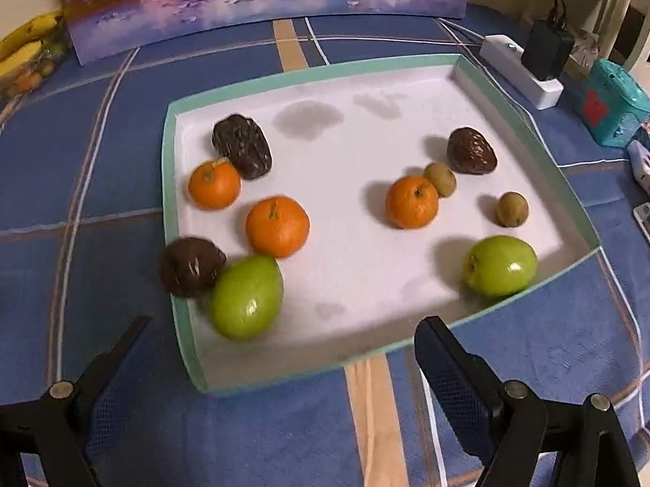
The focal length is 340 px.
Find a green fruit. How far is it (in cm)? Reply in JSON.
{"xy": [246, 297], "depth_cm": 17.0}
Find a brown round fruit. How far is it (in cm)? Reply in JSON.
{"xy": [512, 210], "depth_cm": 20.1}
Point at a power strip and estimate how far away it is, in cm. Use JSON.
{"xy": [500, 50], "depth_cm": 31.3}
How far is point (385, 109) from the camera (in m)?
0.283
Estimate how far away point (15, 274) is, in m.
0.225
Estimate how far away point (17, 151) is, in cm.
31.0
